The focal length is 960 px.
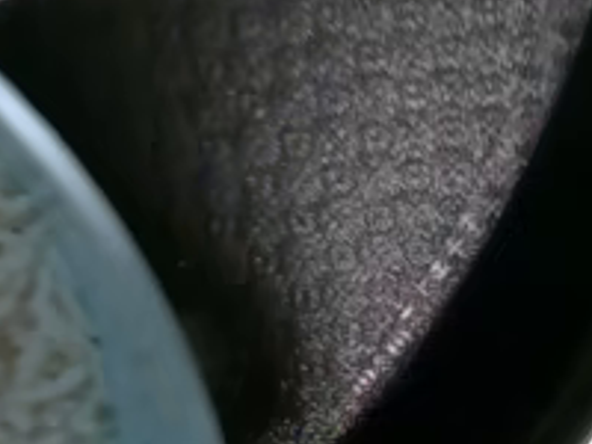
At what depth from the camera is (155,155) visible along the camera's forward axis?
11.0 centimetres

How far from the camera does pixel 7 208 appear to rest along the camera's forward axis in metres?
0.09

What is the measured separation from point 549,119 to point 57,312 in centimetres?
6.2

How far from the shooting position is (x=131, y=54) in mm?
107

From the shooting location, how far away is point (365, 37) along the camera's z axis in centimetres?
11.2

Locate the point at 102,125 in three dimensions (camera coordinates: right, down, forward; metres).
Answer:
(-0.022, -0.011, 0.108)

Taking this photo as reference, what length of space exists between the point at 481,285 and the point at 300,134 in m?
0.03

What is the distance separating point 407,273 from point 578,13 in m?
0.04

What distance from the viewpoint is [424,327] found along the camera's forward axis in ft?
0.39

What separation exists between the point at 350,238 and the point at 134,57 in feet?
0.11

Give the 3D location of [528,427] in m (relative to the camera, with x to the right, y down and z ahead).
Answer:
(0.025, 0.022, 0.110)

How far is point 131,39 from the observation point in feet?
0.35

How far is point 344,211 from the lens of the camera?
0.12 meters

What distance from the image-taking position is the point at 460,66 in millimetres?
114

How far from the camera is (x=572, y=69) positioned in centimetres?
11.6

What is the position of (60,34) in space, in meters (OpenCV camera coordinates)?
(-0.026, -0.021, 0.105)
